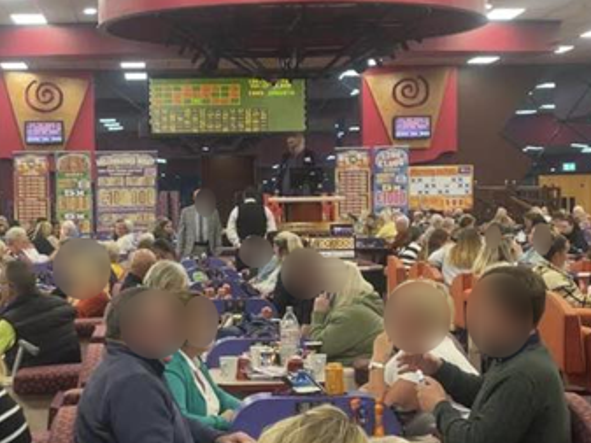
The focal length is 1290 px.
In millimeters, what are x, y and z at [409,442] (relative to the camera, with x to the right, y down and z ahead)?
(387, 750, 4333)

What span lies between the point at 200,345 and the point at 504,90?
1856 centimetres

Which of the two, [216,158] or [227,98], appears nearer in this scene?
[227,98]

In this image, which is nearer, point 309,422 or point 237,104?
point 309,422

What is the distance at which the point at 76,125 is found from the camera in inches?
813

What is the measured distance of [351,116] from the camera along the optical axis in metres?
33.2

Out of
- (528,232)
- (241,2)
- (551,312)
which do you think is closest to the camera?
(551,312)

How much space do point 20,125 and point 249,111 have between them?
450cm

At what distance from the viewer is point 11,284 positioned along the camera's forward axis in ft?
22.7

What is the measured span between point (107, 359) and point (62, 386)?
330 centimetres

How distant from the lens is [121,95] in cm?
2971

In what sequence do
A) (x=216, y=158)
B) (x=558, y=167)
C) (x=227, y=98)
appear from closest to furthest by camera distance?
(x=227, y=98)
(x=216, y=158)
(x=558, y=167)

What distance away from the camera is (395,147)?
19.5 meters

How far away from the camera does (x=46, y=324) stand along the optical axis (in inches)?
273

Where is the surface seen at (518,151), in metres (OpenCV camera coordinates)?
(3.94, -1.24, 22.89)

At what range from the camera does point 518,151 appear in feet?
75.1

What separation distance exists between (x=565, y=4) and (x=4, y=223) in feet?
25.8

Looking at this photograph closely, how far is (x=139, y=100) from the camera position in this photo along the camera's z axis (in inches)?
1191

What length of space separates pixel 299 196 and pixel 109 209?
3.16 metres

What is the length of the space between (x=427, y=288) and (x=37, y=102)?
17.0 metres

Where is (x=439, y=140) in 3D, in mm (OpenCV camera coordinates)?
(2385, -1333, 21445)

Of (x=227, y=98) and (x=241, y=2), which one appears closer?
(x=241, y=2)

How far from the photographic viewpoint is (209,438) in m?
4.22
